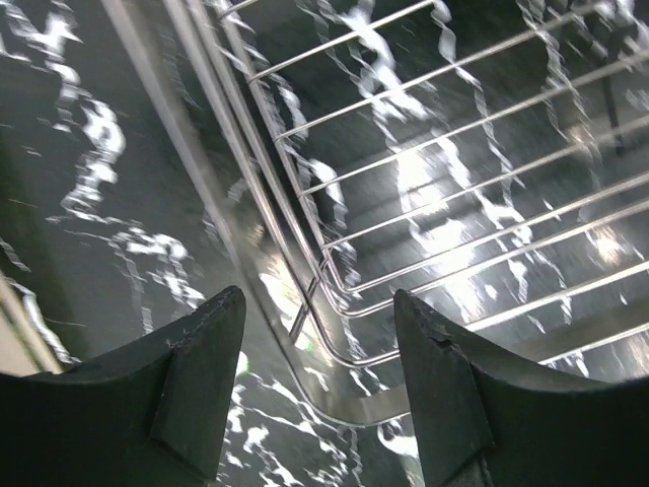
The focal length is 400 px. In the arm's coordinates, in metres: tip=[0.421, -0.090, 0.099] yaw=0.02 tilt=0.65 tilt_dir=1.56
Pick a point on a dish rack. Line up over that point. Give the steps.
Dish rack: pixel (208, 29)
Going straight down, the gripper lands at: (319, 247)
Offset right in the image: about -0.059 m
Offset up in the image: about 0.116 m
Image right, in the arm's axes = (cos(yaw), sin(yaw)) = (cos(0.02), sin(0.02)) = (1.000, 0.020)
Image up, in the arm's axes = (-sin(yaw), cos(yaw)) = (-0.020, 1.000)
Move = offset right * image right + offset up * image up = -0.059 * (1.000, 0.020) + 0.116 * (-0.020, 1.000) = (-0.061, 0.115) m
Goal = tip + move = (0.421, -0.090) + (-0.061, 0.115) = (0.360, 0.025) m
Distance to move = sqrt((-0.061)^2 + 0.115^2) = 0.130 m
Lined up already (within 0.02 m)? 0.130 >= 0.02, so no
